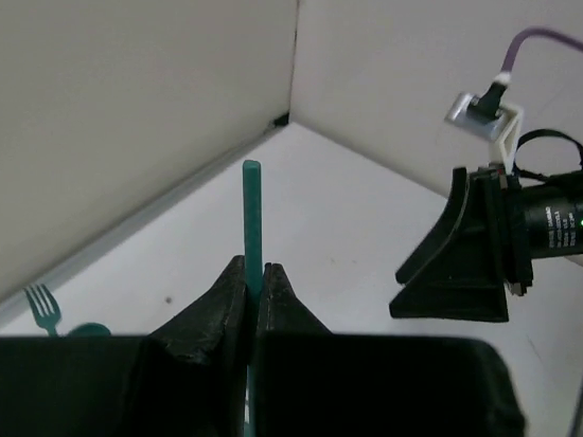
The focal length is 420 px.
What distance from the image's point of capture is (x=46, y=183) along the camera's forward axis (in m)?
0.58

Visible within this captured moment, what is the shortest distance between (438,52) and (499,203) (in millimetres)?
536

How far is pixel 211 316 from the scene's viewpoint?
91mm

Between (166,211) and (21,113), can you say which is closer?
(21,113)

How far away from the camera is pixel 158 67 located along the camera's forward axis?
637mm

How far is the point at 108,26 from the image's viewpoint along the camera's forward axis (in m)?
0.54

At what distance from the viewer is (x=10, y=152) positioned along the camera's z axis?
0.51 m

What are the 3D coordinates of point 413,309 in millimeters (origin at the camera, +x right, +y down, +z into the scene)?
(91, 68, 311)

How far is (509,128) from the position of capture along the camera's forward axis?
12.07 inches

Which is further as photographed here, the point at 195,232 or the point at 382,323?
the point at 195,232

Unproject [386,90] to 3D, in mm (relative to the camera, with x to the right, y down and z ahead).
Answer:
(185, -250, 823)

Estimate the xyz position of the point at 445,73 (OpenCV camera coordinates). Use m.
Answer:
(0.268, -0.253, 0.736)

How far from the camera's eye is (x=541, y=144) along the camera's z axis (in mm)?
704

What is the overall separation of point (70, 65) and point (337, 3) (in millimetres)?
498

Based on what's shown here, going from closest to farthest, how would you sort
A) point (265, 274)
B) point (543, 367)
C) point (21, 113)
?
point (265, 274) < point (21, 113) < point (543, 367)

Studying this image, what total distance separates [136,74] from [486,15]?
540 millimetres

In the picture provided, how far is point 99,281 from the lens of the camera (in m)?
0.65

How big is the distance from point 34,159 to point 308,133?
0.59m

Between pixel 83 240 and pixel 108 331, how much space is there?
1.249 ft

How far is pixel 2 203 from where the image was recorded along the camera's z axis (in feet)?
1.77

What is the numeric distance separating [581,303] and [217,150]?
723 mm

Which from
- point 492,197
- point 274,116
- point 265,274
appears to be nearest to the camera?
point 265,274

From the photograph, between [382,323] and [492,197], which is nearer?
[492,197]
